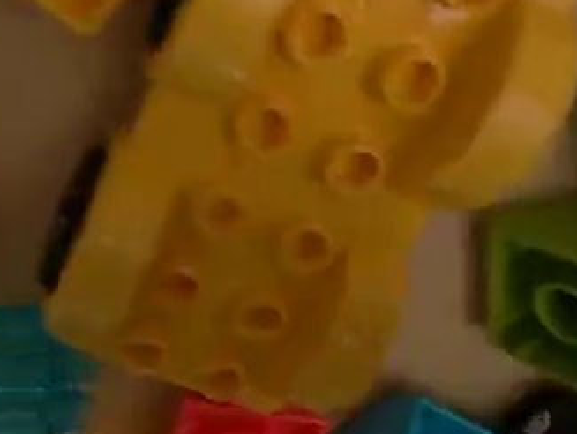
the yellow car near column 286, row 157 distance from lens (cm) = 10.7
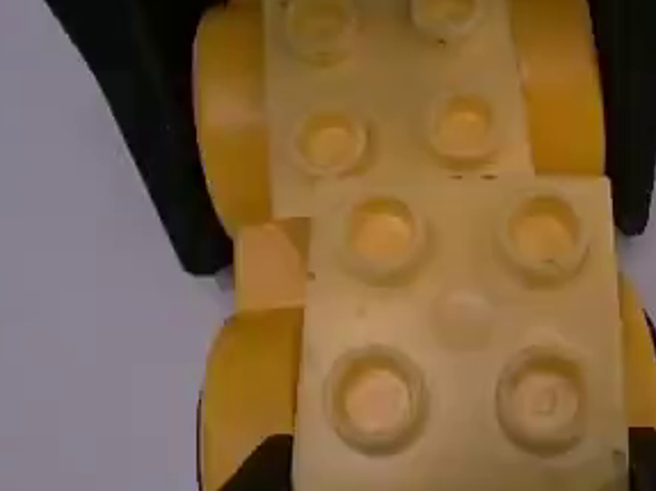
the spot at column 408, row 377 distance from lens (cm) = 8.8
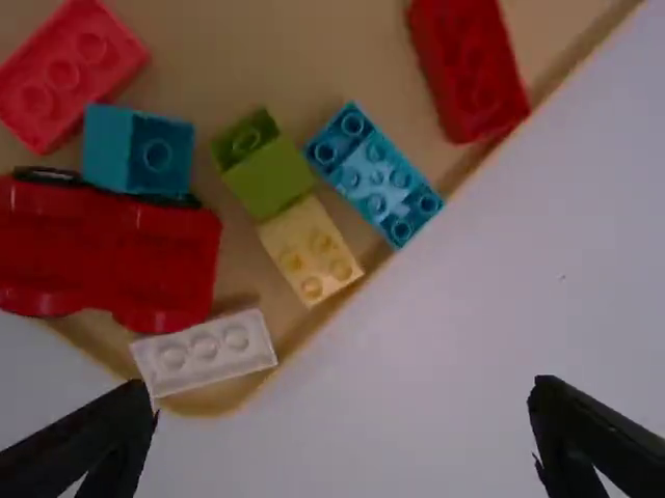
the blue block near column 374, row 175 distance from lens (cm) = 17.8
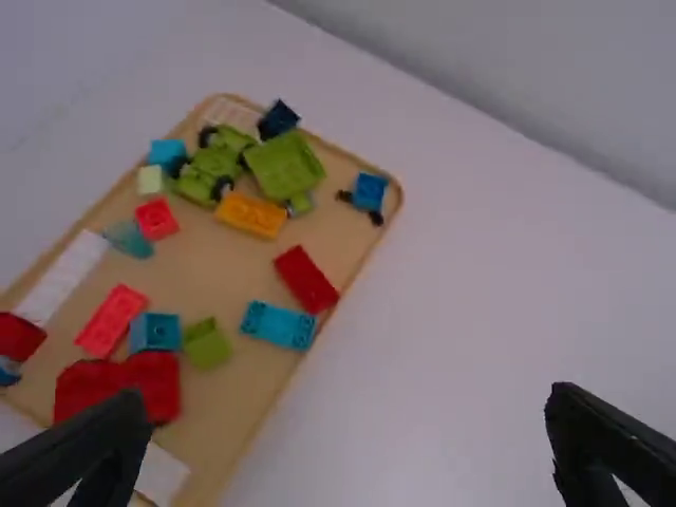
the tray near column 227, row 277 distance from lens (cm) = 40.5
